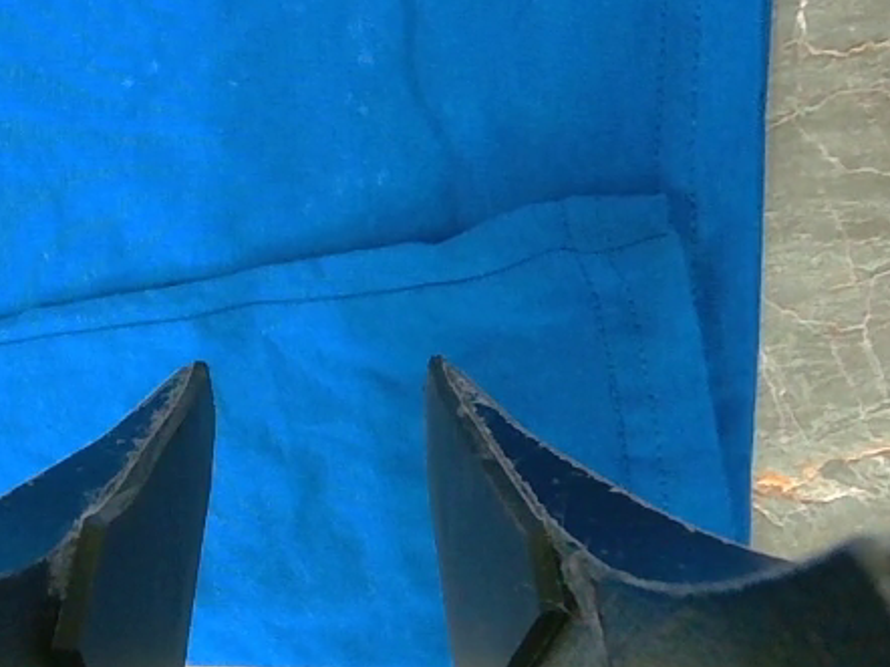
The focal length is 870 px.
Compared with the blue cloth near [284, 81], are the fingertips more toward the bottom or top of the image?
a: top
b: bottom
b
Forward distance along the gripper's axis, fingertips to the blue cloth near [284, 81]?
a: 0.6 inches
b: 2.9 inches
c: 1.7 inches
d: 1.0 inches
b
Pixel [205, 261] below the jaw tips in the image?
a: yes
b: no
b
